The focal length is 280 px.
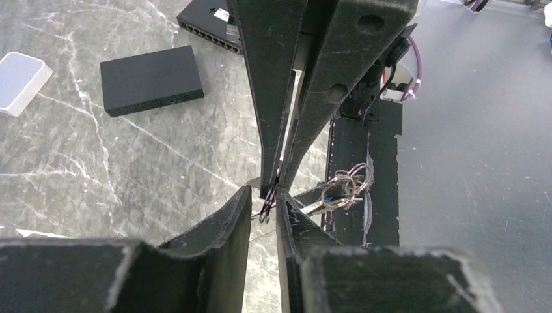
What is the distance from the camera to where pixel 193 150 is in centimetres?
45.8

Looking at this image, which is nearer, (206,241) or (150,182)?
(206,241)

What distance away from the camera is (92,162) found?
17.25 inches

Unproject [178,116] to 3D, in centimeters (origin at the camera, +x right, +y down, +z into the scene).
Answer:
(-16.6, -7.2, 47.9)

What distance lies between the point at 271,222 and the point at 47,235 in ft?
1.04

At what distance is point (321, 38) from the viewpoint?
92 millimetres

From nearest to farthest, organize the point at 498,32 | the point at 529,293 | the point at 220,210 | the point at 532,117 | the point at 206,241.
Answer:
the point at 206,241 < the point at 220,210 < the point at 529,293 < the point at 532,117 < the point at 498,32

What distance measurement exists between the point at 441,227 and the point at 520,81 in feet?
1.24

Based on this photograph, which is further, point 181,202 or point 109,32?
point 109,32

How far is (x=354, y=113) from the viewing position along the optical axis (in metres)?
0.50

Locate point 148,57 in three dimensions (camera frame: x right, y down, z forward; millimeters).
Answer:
(-223, -176, 489)

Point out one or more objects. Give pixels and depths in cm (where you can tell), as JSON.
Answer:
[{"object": "keys", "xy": [345, 189]}, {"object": "black network switch", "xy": [208, 26], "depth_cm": 52.9}, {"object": "flat black box", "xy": [150, 81], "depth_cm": 47.1}]

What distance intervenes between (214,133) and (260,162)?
9.2 centimetres

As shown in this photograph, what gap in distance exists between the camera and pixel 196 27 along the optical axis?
530 millimetres

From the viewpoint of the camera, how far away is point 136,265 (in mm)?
33

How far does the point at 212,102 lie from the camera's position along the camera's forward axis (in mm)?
494

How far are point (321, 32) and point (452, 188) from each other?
47.3cm

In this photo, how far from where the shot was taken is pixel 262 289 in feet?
1.28
